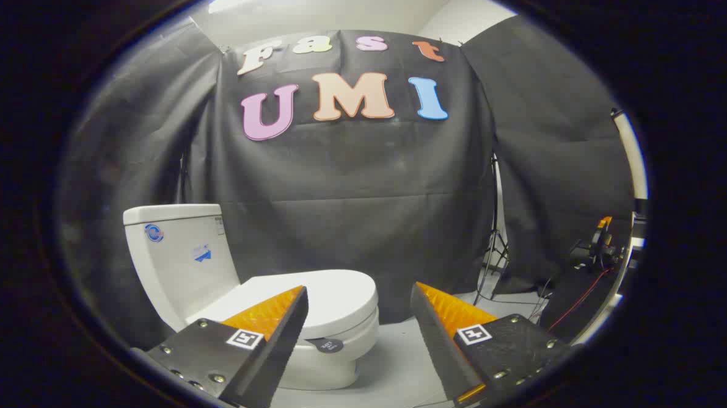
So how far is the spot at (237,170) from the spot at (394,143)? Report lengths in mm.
About 745 mm.
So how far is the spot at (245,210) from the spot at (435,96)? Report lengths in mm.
About 1133 mm.
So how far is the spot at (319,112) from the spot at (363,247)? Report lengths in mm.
About 729 mm.
